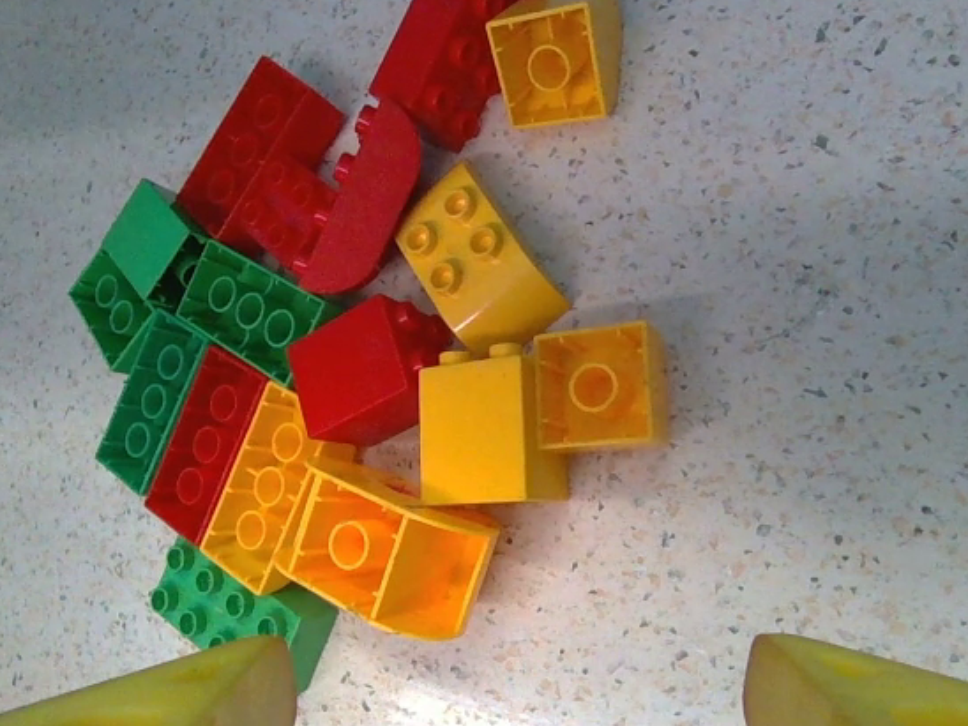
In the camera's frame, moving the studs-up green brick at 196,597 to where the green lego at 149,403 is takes 27 millimeters to the left, 67 millimeters up and 20 millimeters forward.
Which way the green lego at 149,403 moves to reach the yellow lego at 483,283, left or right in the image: right.
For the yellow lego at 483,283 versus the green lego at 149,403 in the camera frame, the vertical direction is up.
